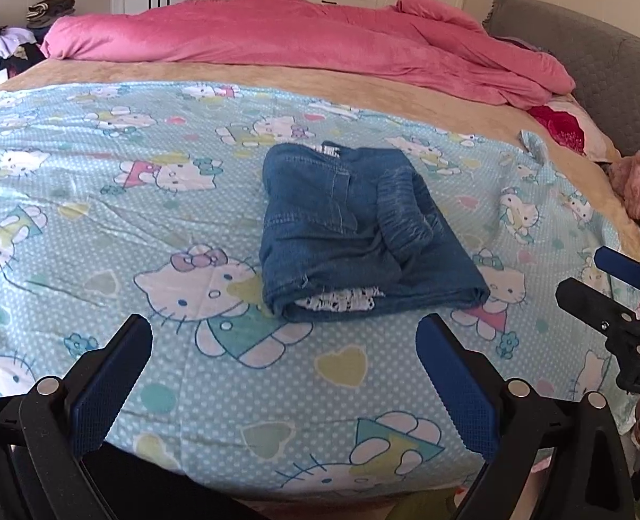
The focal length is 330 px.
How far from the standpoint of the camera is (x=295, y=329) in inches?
8.89

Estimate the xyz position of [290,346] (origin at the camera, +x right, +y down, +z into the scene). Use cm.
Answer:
(-1.9, 5.9, 21.6)

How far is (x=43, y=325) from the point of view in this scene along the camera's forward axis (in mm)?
172

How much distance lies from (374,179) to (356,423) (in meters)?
0.212

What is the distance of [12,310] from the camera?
0.170 meters

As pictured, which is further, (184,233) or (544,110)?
(544,110)

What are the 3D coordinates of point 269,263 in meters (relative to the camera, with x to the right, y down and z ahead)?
(-0.033, 0.002, 0.214)

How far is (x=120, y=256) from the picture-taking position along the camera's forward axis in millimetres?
232

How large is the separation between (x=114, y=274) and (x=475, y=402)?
0.249 m

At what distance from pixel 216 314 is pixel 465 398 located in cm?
17.8

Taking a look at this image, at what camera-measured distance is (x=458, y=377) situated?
0.086 metres

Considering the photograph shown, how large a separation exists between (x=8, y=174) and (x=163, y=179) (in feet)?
0.755

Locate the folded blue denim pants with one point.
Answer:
(357,231)

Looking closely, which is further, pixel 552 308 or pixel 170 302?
pixel 552 308

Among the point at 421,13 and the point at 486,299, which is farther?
the point at 421,13

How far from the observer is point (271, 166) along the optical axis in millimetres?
295

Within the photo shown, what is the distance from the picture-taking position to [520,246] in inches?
13.58

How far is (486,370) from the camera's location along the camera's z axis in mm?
80
